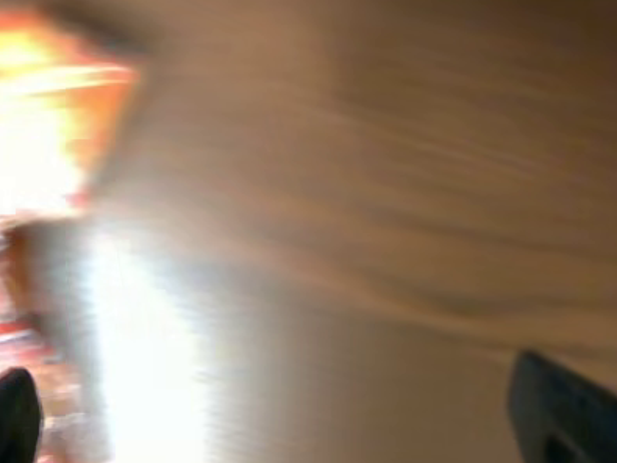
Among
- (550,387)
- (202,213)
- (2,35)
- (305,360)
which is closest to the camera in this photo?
(550,387)

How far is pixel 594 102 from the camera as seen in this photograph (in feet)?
0.74

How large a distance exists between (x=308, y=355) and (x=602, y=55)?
0.18m

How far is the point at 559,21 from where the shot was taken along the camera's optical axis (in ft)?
0.71

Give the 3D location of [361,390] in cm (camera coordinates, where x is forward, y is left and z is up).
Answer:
(25.3, -2.5, -7.7)

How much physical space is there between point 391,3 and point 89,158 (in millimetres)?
144

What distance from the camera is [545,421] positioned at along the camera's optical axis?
0.09 m

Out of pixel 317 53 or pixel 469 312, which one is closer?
pixel 317 53

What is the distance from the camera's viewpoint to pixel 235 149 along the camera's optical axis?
22.0 centimetres

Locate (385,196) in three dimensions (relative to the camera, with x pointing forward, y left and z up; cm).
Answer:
(22.9, -3.3, 1.6)

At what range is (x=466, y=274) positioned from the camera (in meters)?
0.24

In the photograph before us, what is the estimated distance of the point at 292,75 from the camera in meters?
0.21

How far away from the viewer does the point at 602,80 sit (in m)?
0.22

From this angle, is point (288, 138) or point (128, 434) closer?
point (288, 138)

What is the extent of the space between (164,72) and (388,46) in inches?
3.72

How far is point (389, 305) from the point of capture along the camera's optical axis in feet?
0.80

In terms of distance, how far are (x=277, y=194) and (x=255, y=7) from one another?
0.260 ft

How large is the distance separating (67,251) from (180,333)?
0.07m

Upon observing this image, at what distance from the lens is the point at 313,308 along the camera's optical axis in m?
0.24

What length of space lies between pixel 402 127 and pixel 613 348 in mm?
148

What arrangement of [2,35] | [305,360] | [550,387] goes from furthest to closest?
1. [305,360]
2. [2,35]
3. [550,387]

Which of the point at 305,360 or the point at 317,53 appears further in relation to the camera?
the point at 305,360

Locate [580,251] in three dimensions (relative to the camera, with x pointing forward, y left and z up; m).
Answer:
(0.241, -0.123, -0.009)
